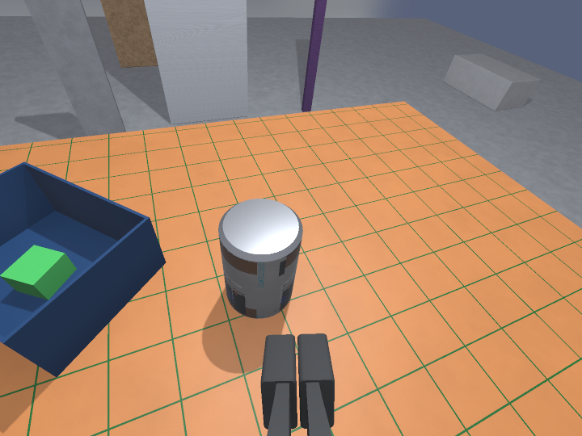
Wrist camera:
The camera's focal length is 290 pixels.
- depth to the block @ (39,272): 29.1 centimetres
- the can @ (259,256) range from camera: 23.4 centimetres
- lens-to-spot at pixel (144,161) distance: 47.7 centimetres
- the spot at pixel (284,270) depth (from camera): 25.6 centimetres
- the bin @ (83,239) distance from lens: 35.8 centimetres
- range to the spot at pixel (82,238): 35.9 centimetres
